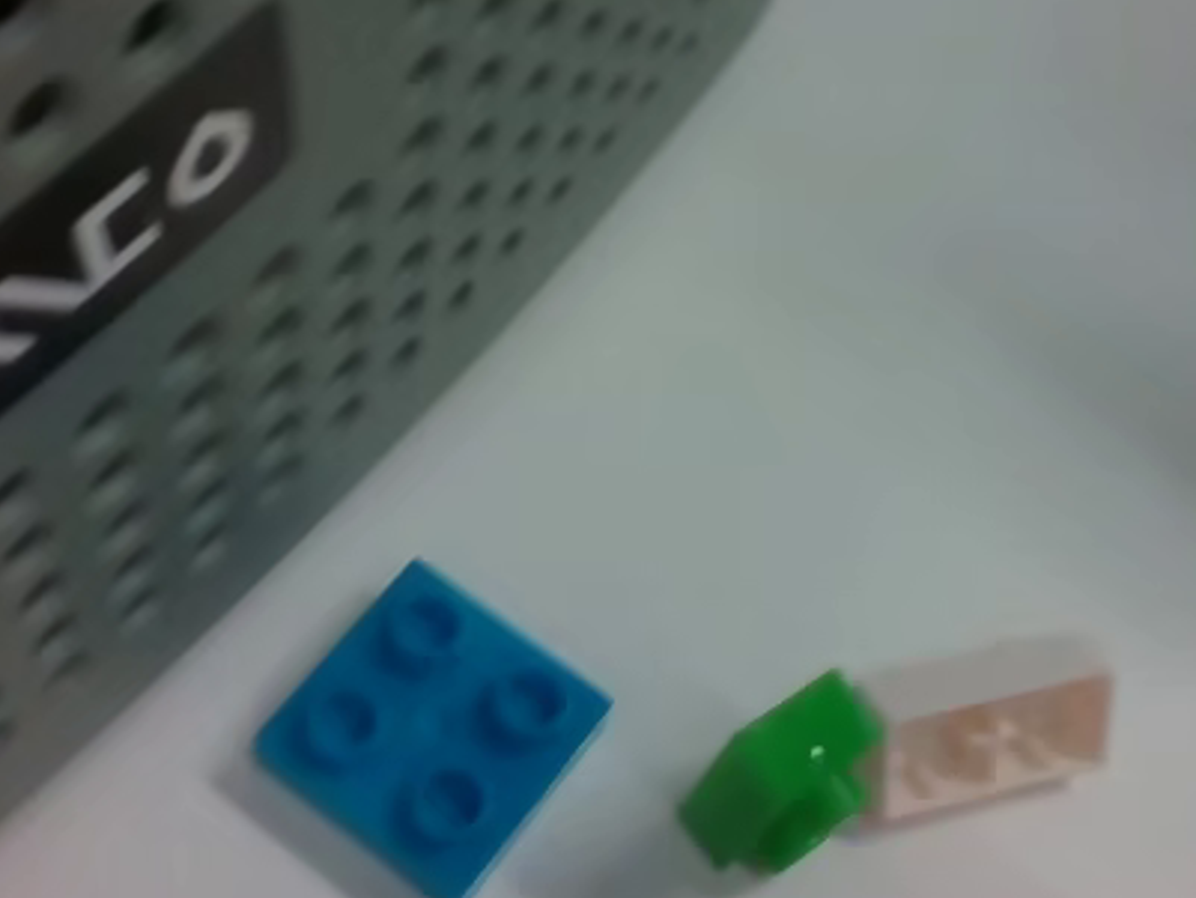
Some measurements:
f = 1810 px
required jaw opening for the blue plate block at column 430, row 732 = 0.03 m
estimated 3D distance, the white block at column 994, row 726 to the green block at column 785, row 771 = 0.04 m
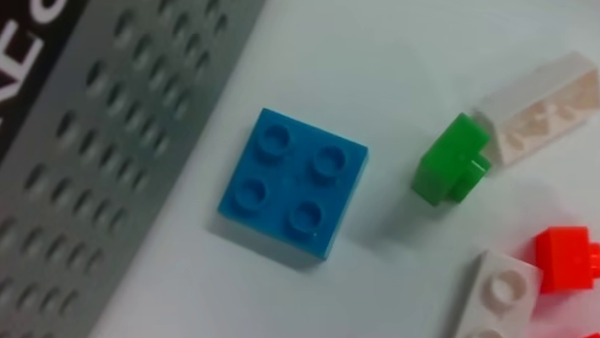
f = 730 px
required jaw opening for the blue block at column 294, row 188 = 0.03 m
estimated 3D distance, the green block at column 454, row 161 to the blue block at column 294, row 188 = 0.04 m
